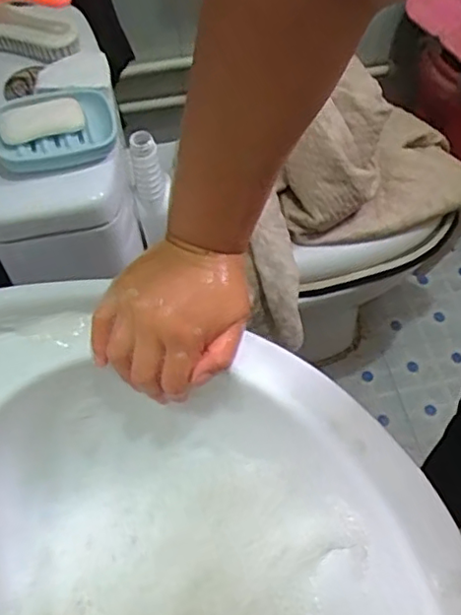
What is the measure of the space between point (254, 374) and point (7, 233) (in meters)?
0.340

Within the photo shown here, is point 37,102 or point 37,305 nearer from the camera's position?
point 37,305

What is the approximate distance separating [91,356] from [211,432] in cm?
11.1

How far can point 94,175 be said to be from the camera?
64.7cm

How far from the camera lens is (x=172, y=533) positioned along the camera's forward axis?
0.475 metres

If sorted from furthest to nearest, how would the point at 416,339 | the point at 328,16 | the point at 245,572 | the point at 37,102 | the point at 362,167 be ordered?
1. the point at 416,339
2. the point at 362,167
3. the point at 37,102
4. the point at 245,572
5. the point at 328,16

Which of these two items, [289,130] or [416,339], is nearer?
[289,130]

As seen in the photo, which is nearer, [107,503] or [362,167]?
[107,503]

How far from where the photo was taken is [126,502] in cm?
48.4

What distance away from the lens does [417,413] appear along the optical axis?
123.9 cm

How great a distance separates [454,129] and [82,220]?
36.22 inches

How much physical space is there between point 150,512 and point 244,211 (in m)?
0.250

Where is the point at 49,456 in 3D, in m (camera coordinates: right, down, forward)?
(-0.141, 0.116, 0.468)

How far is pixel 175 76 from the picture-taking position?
1.377 meters

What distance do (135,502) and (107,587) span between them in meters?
0.067

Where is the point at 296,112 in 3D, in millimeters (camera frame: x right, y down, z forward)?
(37, -109, 351)

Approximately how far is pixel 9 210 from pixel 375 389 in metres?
0.879

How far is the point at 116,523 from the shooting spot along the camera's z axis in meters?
0.481

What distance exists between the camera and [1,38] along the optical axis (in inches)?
27.63

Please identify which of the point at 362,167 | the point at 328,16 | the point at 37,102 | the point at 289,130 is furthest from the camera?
the point at 362,167

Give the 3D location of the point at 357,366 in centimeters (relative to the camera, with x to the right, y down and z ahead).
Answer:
(26.9, 12.6, 129.7)

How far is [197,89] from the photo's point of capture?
0.345 metres

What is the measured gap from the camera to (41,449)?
463mm
